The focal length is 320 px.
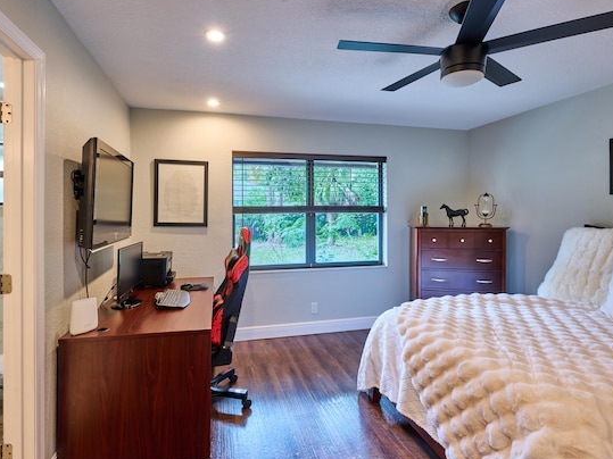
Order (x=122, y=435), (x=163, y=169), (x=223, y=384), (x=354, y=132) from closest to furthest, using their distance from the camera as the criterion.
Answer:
(x=122, y=435), (x=223, y=384), (x=163, y=169), (x=354, y=132)

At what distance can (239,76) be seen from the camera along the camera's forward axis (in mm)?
2404

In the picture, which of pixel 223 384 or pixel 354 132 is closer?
pixel 223 384

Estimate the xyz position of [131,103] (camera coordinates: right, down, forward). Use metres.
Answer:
(-1.70, -1.22, 2.95)

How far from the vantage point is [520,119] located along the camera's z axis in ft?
11.9

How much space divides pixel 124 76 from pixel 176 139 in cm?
87

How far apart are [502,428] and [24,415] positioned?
2046 millimetres

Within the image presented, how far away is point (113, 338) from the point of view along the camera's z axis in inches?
63.9

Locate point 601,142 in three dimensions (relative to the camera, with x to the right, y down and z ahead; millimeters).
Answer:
(2527, -760, 2938)

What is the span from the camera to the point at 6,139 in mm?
1303

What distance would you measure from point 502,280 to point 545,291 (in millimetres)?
603

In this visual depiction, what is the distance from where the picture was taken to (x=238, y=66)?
223 cm

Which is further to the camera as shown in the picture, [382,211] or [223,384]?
[382,211]

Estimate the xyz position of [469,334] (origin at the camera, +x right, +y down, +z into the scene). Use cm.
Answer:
(91, 59, 190)

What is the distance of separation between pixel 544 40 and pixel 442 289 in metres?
2.63

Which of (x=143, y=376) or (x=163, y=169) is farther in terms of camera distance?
(x=163, y=169)

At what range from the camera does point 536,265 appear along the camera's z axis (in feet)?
11.5

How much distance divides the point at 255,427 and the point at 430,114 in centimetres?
337

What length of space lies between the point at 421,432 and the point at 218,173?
275 centimetres

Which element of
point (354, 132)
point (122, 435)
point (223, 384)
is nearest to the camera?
point (122, 435)

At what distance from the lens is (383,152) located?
3.93 metres

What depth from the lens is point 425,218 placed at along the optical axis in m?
3.85

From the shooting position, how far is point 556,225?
131 inches
